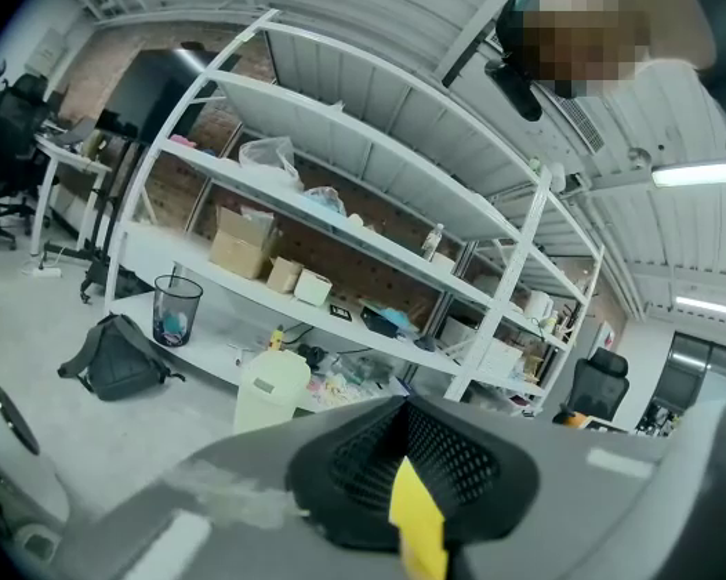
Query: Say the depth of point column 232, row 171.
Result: Around 746 mm.
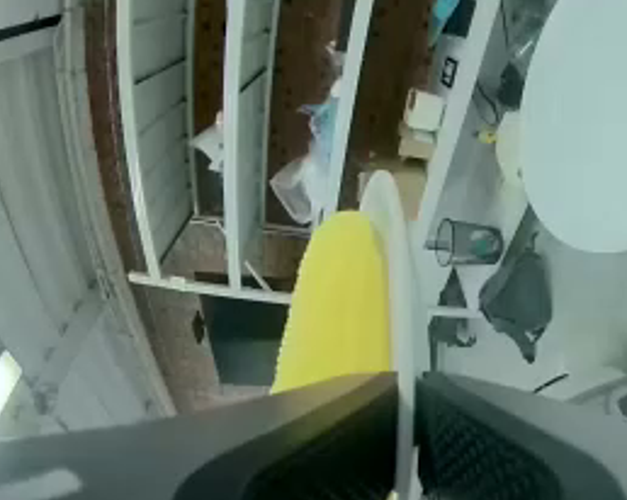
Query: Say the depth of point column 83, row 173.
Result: Around 2172 mm.
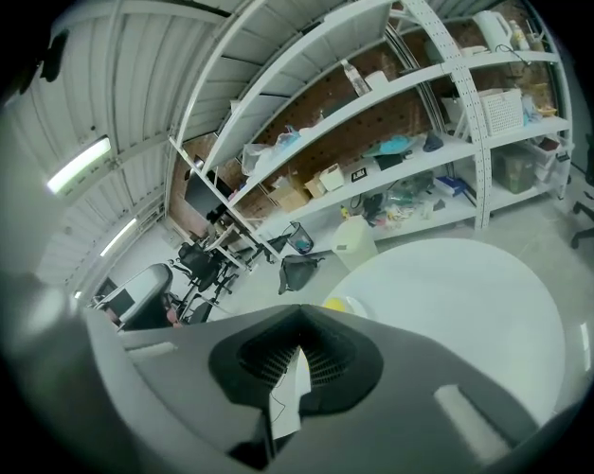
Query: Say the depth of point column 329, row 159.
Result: Around 1312 mm.
